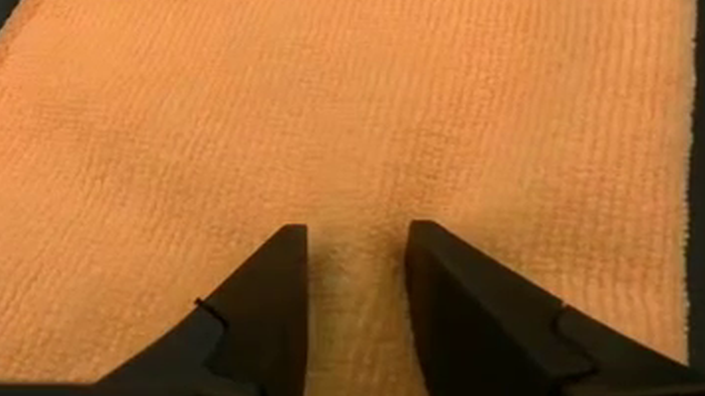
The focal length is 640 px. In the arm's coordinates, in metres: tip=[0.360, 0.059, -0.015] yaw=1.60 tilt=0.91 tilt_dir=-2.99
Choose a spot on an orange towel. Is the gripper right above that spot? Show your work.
Orange towel: pixel (345, 36)
Where the gripper would land: (355, 249)
Gap right in the image ≈ 0.000 m
Gap up in the image ≈ 0.042 m
Image right, in the arm's axes = (cos(yaw), sin(yaw)) = (cos(1.60), sin(1.60)) = (-0.029, 1.000)
Image up, in the arm's axes = (-sin(yaw), cos(yaw)) = (-1.000, -0.029)
Move = gap right × image right + gap up × image up = 0.000 × (-0.029, 1.000) + 0.042 × (-1.000, -0.029) = (-0.042, -0.001) m
Target = tip + move = (0.360, 0.059) + (-0.042, -0.001) = (0.318, 0.058) m
Length of the move = √((-0.042)² + (-0.001)²) = 0.042 m
Lined up (within 0.02 m)? 0.042 ≥ 0.02, so no
